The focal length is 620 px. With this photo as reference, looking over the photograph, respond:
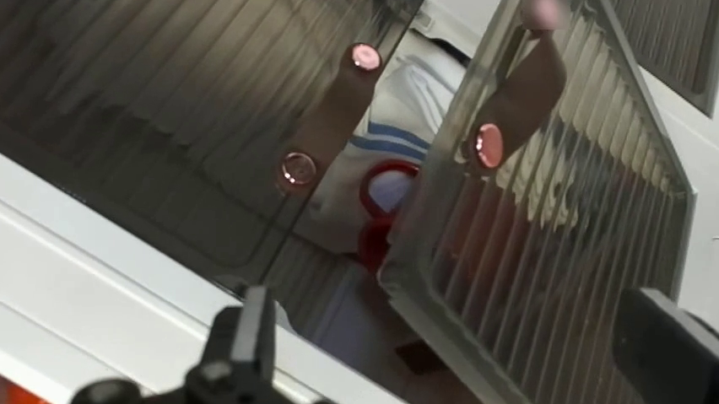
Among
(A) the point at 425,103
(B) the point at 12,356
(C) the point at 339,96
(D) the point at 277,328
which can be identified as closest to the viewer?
(B) the point at 12,356

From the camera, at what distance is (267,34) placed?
31.2 centimetres

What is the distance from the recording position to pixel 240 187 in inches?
10.67

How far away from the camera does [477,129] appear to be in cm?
22.2

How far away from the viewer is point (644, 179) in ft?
1.179

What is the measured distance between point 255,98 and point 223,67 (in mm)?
21

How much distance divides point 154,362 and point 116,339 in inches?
0.62

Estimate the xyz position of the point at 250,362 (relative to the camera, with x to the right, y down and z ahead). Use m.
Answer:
(-0.021, 0.031, 0.119)

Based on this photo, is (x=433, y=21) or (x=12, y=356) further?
(x=433, y=21)

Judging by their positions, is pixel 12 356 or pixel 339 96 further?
pixel 339 96

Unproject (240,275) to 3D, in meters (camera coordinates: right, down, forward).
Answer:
(-0.049, 0.030, 0.253)

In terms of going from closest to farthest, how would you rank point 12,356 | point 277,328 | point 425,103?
point 12,356 → point 277,328 → point 425,103

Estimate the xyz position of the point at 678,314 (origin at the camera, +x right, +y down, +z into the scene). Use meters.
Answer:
(0.073, 0.026, 0.145)

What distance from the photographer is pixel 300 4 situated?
0.327m

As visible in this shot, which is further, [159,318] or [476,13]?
[476,13]

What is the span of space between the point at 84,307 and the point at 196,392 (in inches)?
5.16

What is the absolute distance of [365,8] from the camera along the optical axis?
0.341m

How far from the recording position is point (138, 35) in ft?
0.929

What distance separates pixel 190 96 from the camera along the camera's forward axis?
0.921 ft

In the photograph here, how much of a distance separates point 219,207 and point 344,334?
360 millimetres

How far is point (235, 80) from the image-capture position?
0.963 ft

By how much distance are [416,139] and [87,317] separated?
0.843 ft

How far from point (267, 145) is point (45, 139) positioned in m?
0.093
